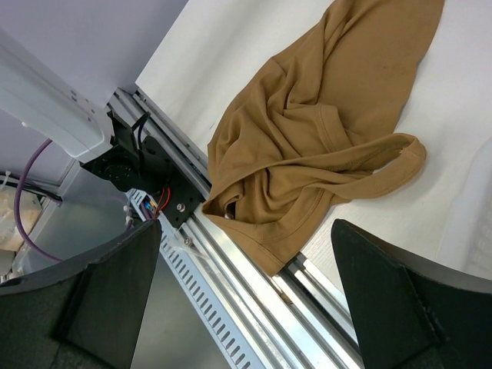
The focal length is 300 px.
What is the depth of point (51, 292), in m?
0.068
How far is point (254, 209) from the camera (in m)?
0.387
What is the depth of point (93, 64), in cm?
63.5
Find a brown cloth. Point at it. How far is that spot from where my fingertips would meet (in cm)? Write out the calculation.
Where the fingertips would meet: pixel (245, 227), depth ≈ 14.9 cm
Brown cloth: pixel (297, 145), depth ≈ 36.7 cm
Forward = object depth - fingertip depth = 36.7 - 14.9 = 21.8 cm
Right of the fingertips ≈ 6.1 cm
Down from the fingertips ≈ -7.1 cm
Straight-line distance = √(forward² + right² + down²) = √(21.8² + 6.1² + (-7.1)²) = 23.7 cm
